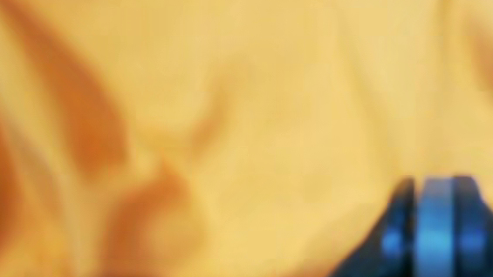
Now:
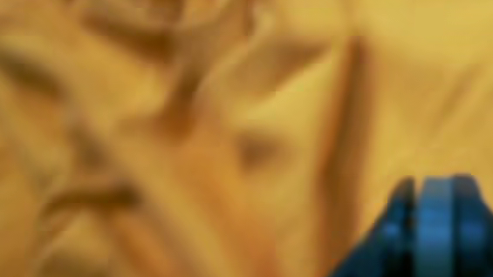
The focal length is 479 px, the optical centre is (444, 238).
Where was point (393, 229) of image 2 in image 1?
on the gripper
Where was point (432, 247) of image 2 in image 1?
moved
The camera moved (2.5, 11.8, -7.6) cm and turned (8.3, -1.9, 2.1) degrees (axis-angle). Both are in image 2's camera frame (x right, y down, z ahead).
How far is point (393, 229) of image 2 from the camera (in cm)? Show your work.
In image 1: it moves with the camera, so can't triangulate
Depth by eye ≈ 9.4 cm
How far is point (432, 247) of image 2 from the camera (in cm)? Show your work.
In image 1: it moved, so can't triangulate
Depth by eye ≈ 8.7 cm
